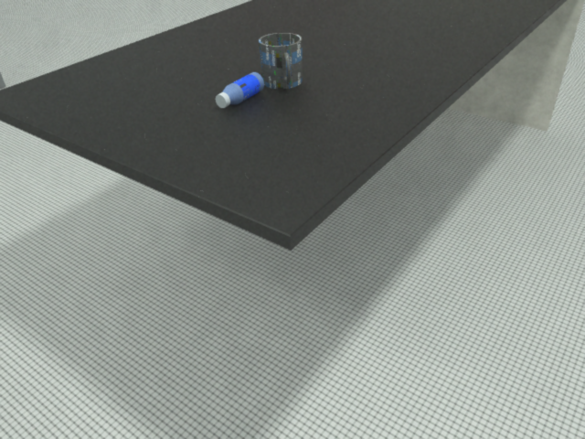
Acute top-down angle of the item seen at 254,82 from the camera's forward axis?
around 36 deg
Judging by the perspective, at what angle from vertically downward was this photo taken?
around 53 deg
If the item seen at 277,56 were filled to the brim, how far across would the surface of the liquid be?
around 8.9cm
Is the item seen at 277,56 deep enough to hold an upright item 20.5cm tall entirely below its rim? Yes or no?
no
